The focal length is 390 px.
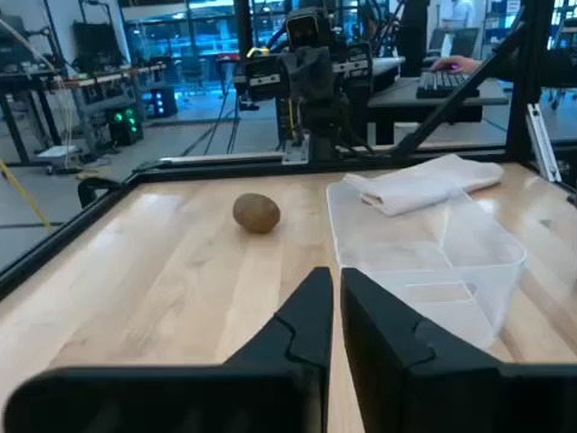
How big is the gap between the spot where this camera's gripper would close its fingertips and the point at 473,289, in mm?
317

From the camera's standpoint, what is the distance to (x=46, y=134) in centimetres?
400.3

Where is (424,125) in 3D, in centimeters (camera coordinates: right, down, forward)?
(25.2, -16.7, 70.9)

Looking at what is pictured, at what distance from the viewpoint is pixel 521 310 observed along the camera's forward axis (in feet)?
1.119

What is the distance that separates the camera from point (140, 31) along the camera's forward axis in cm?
448.2

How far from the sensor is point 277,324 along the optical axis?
7.2 centimetres

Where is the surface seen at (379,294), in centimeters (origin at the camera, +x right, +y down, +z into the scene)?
(2.0, 1.7, 8.6)

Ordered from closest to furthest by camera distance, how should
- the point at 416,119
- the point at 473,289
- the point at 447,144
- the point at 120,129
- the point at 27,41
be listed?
the point at 473,289 < the point at 447,144 < the point at 416,119 < the point at 27,41 < the point at 120,129

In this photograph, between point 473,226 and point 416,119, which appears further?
point 416,119

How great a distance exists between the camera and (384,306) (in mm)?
79

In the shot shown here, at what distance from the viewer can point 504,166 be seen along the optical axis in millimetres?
696

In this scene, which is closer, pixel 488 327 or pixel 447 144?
pixel 488 327

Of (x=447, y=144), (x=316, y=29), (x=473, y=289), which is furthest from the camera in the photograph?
(x=447, y=144)

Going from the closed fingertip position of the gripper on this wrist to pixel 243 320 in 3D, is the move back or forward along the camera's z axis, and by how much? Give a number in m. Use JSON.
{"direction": "forward", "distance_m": 0.256}

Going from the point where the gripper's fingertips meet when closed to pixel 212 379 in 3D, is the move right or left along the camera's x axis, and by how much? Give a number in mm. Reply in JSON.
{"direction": "left", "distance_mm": 21}

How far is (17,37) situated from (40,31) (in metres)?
0.205

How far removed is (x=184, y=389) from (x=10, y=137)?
17.277ft

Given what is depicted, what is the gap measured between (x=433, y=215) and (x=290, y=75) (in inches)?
10.73

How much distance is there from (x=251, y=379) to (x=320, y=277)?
0.065m

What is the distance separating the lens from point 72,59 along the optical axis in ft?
13.023

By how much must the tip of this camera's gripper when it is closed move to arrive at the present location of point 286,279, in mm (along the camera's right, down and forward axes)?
(-16, 48, 312)

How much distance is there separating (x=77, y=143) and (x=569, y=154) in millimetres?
4365

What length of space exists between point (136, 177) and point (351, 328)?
0.740 meters

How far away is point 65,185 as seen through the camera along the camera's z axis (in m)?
3.532

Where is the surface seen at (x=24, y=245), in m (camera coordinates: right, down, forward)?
(-1.698, 0.191, 2.544)

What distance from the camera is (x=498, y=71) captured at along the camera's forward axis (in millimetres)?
716

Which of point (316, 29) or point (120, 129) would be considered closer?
point (316, 29)
